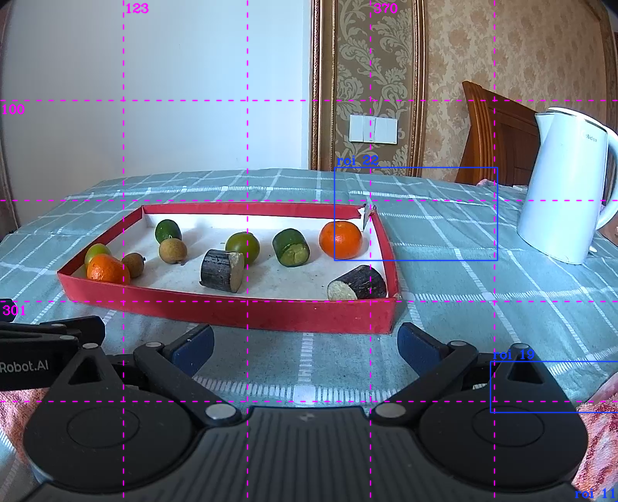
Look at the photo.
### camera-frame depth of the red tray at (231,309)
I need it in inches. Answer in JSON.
{"result_in": 7.8}

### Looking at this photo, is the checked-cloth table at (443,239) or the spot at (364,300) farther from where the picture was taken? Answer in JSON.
{"result": "checked-cloth table at (443,239)"}

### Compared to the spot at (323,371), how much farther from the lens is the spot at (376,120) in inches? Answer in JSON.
{"result_in": 26.5}

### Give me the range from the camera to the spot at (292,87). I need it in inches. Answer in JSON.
{"result_in": 32.6}

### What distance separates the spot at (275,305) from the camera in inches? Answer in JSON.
{"result_in": 7.6}

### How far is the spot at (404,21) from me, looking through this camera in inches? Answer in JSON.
{"result_in": 27.4}

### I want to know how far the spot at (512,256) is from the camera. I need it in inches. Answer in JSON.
{"result_in": 12.8}

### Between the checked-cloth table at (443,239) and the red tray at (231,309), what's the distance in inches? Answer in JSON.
{"result_in": 11.6}

